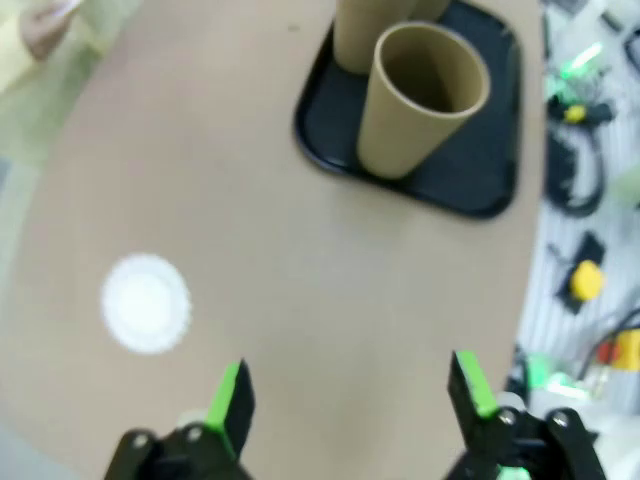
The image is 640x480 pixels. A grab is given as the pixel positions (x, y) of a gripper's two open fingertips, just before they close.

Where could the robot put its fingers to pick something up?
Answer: [[359, 83], [467, 135]]

